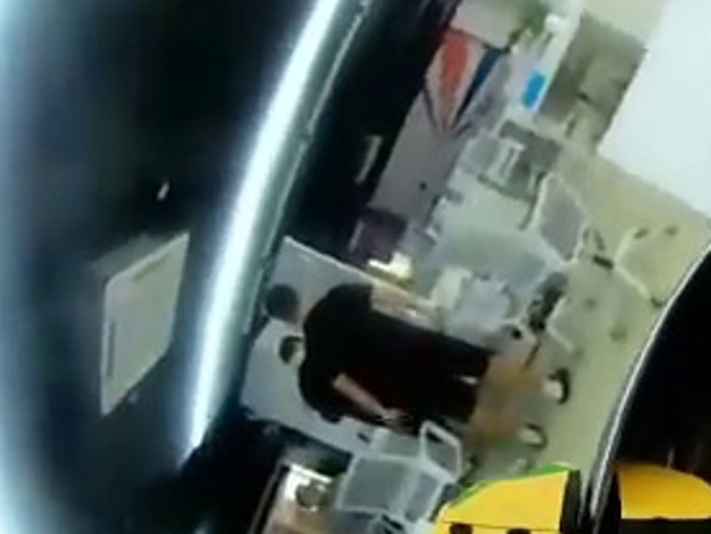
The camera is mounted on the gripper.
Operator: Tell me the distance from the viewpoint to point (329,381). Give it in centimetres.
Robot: 294.5 centimetres
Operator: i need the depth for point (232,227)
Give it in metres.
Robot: 4.232 metres
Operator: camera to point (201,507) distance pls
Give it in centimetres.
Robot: 456.1 centimetres
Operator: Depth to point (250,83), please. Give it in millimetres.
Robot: 3620 millimetres
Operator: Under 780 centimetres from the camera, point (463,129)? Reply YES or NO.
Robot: YES
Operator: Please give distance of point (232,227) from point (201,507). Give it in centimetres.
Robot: 251.5 centimetres
